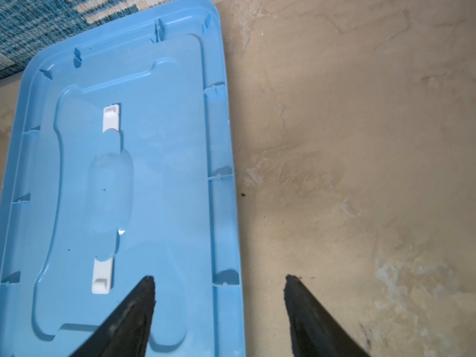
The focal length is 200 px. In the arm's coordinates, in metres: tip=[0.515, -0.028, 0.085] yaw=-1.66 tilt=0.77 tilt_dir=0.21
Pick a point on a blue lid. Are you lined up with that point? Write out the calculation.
Blue lid: pixel (128, 172)
Spot straight below the gripper: (238, 270)
Gap right in the picture ≈ -0.101 m
Gap up in the picture ≈ 0.075 m
Picture right, in the arm's axes = (cos(yaw), sin(yaw)) = (cos(-1.66), sin(-1.66)) = (-0.089, -0.996)
Picture up, in the arm's axes = (-sin(yaw), cos(yaw)) = (0.996, -0.089)
Move = gap right × picture right + gap up × picture up = -0.101 × (-0.089, -0.996) + 0.075 × (0.996, -0.089) = (0.084, 0.094) m
Goal = tip + move = (0.515, -0.028) + (0.084, 0.094) = (0.599, 0.066) m
Length of the move = √(0.084² + 0.094²) = 0.126 m
Lined up (within 0.02 m)? 0.126 ≥ 0.02, so no
